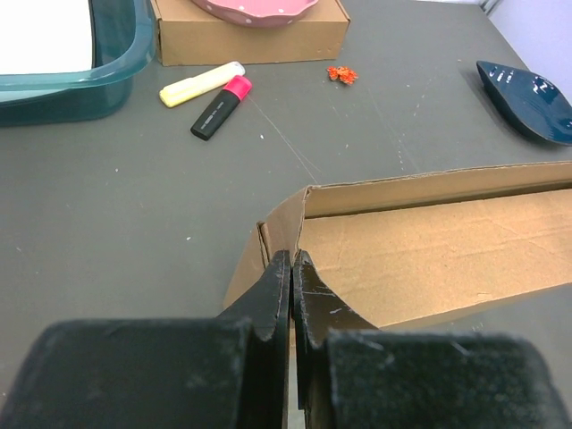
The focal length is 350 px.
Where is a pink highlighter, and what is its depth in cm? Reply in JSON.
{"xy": [237, 88], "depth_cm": 43.2}
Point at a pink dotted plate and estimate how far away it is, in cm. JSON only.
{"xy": [243, 12], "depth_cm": 40.4}
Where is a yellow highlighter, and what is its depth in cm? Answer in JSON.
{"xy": [181, 91], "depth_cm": 41.0}
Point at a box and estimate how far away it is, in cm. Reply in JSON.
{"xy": [193, 37], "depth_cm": 42.1}
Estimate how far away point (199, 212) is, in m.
0.362
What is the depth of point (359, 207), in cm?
17.7
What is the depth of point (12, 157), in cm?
33.7
